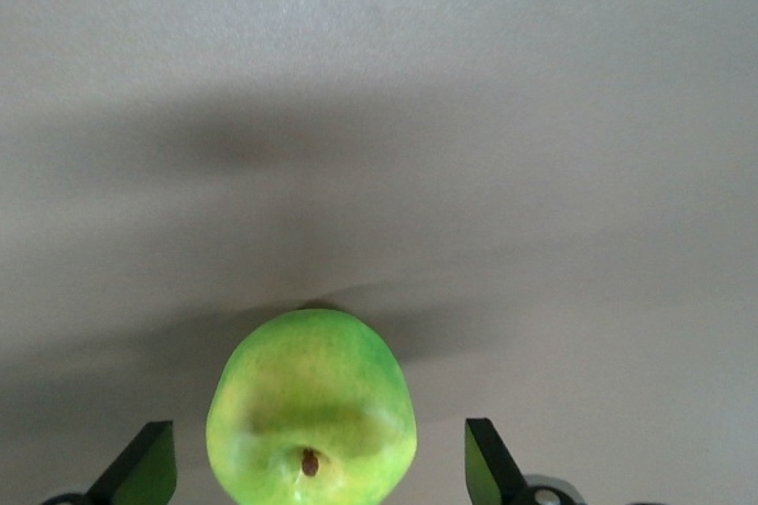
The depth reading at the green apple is 17 cm.
